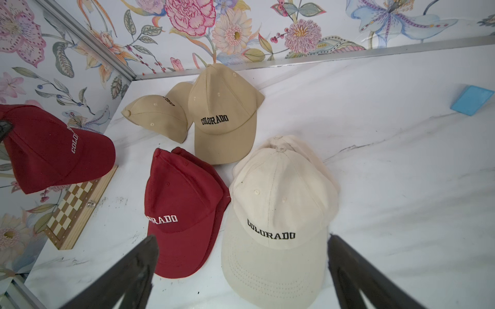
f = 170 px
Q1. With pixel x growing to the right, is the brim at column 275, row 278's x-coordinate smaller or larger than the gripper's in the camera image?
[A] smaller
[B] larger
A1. [B] larger

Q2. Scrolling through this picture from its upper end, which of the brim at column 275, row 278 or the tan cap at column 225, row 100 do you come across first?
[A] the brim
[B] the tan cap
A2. [B] the tan cap

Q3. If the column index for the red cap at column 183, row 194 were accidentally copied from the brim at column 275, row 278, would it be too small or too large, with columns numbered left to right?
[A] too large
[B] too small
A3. [A] too large

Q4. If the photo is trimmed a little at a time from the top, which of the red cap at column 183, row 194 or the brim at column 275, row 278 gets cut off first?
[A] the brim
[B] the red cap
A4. [B] the red cap

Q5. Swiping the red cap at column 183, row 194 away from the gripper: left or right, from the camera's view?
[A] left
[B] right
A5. [A] left

